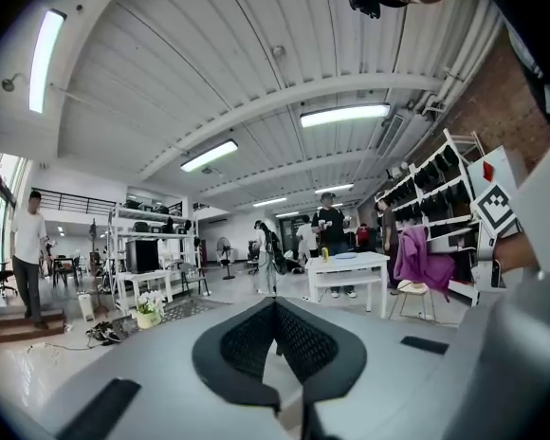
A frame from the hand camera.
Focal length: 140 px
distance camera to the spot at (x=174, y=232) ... 3.080 metres
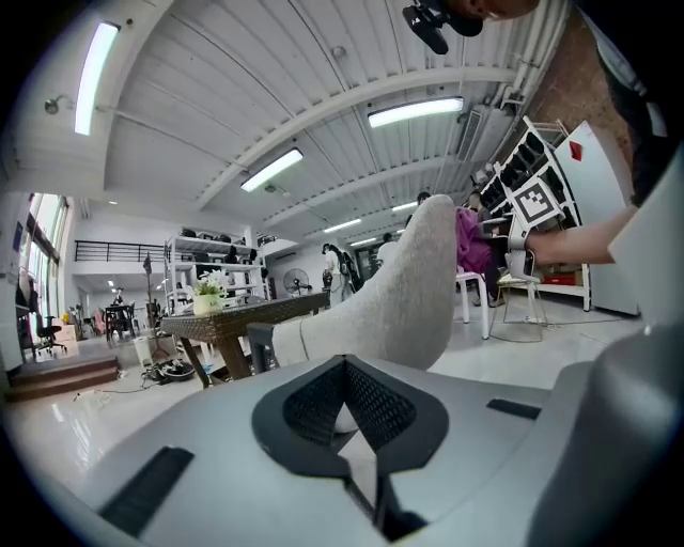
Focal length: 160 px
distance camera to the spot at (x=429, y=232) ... 0.192 metres
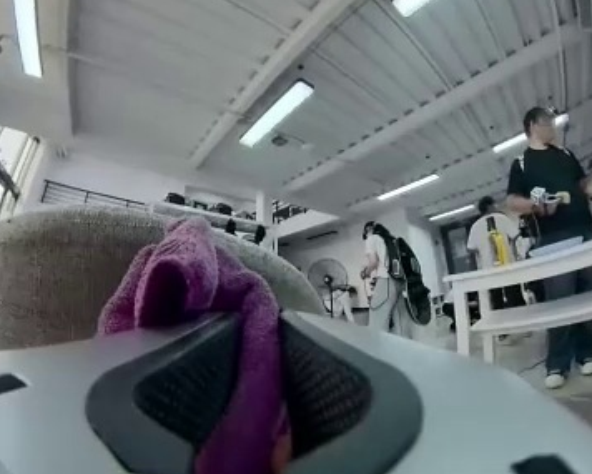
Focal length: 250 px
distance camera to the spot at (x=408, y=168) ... 4.591 metres
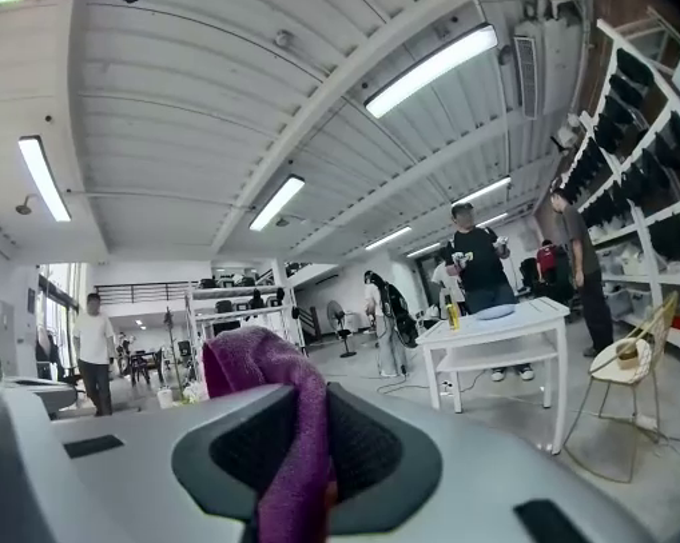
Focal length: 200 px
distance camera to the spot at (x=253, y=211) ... 3.037 metres
